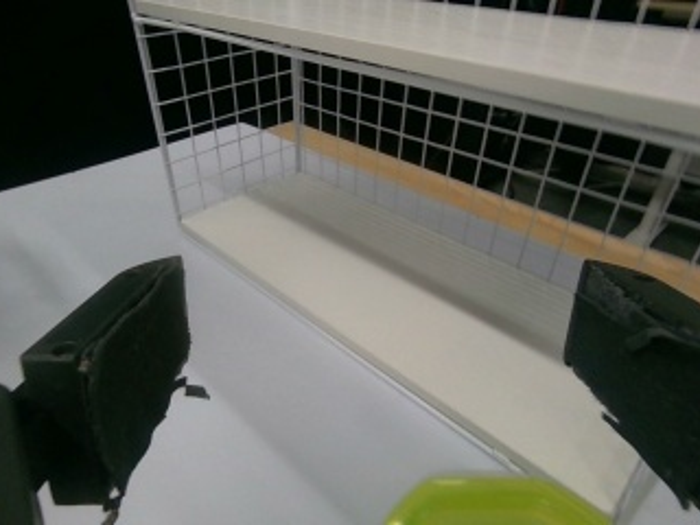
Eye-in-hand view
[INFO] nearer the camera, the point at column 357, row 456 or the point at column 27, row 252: The point at column 357, row 456
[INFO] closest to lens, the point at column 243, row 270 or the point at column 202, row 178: The point at column 243, row 270
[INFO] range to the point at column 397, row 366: 11.9 inches
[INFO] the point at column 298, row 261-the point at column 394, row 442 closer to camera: The point at column 394, row 442
